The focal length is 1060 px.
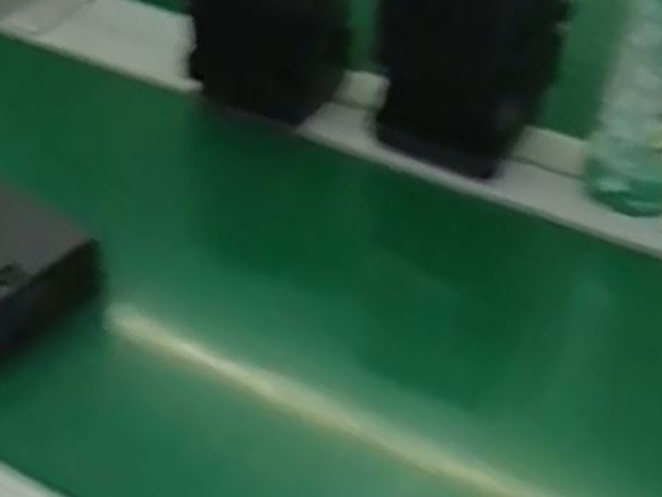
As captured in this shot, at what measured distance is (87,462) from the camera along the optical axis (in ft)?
3.02

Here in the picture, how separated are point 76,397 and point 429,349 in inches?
12.62

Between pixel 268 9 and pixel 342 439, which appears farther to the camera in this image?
pixel 342 439

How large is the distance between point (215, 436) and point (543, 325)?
0.33m

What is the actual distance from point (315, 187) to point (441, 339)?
14.3cm

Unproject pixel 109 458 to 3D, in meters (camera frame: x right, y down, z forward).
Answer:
(-0.188, 0.177, 0.922)

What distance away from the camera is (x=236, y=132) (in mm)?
751

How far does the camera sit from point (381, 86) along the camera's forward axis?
0.69 meters

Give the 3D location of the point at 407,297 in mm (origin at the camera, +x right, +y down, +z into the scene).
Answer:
(55, 35, 771)

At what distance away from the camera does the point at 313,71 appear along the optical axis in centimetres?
71.1

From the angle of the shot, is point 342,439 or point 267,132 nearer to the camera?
point 267,132

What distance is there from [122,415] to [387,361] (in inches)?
10.26

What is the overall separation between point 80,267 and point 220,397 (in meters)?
0.39

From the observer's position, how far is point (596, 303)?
0.75m

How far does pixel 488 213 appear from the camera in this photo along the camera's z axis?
729 mm

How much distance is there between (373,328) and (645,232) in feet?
0.76

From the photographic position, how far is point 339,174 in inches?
29.40

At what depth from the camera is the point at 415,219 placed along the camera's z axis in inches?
29.35

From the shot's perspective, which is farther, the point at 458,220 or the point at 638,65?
the point at 458,220

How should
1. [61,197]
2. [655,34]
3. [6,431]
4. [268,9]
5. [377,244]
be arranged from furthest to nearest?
[61,197], [6,431], [377,244], [268,9], [655,34]

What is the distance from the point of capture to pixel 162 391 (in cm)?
92.5

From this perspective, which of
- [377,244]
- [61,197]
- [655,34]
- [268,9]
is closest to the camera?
[655,34]

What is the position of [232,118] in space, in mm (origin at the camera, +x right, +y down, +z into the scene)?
(-69, -92, 741)
